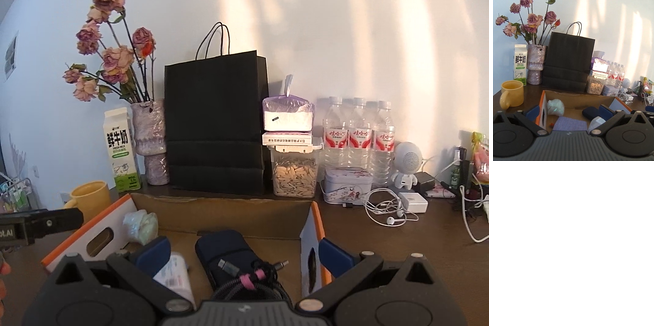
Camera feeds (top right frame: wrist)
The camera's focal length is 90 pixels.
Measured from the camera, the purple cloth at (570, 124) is 27.1 cm away.
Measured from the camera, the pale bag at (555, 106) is 28.9 cm away.
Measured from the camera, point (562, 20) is 53.0 cm away.
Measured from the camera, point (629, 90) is 69.1 cm away.
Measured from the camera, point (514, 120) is 7.3 cm away.
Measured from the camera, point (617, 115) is 8.1 cm away.
